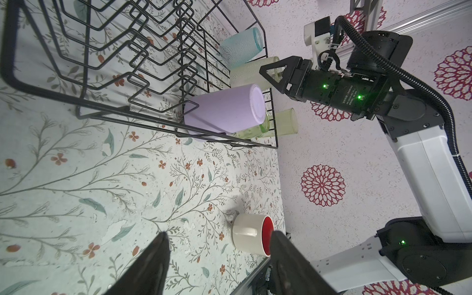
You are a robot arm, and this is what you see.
> Nudging the light-blue cup @ (243, 45) sideways with fingers on its left side in the camera's view: toward the gripper or away from the gripper?
away from the gripper
> Which half of the picture would contain the part of the dish rack @ (156, 40), right or left, after a flip that keeps the left and right edges where they are?
left
> From the camera's view, to sweep the light-blue cup @ (243, 45) away from the gripper, do you sweep to the left?
no
> Should the operator aim the camera further left or right to frame the dish rack @ (156, 40) in the middle?
left
